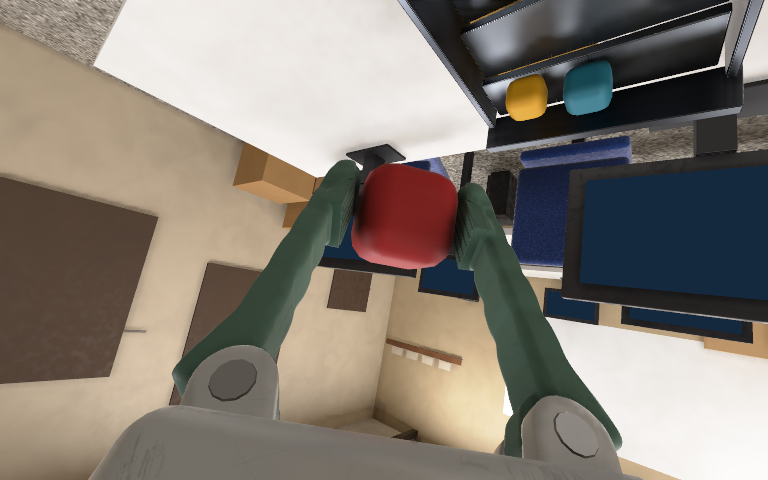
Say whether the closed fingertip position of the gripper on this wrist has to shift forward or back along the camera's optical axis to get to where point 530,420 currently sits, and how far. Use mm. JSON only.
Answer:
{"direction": "back", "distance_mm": 102}

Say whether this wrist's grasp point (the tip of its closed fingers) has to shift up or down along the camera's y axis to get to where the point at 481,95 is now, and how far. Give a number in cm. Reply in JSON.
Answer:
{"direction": "up", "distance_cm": 19.6}

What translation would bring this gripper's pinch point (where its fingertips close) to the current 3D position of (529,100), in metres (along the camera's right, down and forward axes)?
(0.177, -0.159, 0.233)

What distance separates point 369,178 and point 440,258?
5.2 cm

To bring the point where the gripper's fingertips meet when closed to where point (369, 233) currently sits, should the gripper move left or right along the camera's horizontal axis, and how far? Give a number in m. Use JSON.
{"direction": "left", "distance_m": 0.019}

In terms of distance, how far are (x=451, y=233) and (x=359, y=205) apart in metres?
0.05

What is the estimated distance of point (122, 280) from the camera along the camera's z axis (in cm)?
251.3

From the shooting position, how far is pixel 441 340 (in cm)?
451.7

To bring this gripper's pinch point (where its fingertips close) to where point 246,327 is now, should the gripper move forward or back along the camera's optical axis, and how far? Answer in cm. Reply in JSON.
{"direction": "back", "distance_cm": 9.4}

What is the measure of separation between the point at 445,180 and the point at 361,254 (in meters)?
0.06

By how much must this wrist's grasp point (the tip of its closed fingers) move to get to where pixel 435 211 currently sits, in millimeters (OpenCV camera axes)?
(13, 9, -26)

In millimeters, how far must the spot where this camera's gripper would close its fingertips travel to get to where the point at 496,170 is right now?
2959

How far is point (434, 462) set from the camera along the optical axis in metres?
0.05

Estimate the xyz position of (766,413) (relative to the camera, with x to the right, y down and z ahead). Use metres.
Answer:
(3.159, 1.433, 2.592)

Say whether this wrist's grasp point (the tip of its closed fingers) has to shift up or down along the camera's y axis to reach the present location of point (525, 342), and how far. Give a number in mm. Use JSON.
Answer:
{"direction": "down", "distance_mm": 53}

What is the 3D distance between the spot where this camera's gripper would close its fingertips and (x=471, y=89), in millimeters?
353

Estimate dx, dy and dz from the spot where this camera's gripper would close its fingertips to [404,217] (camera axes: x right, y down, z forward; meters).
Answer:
(-0.002, 0.012, -0.030)

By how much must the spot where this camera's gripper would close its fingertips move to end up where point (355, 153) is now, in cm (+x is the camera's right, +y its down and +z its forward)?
(-12.5, -32.2, 107.4)

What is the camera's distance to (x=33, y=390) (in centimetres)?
217.8

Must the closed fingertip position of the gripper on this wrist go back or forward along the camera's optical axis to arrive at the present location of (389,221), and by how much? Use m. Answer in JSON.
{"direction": "back", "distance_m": 0.031}
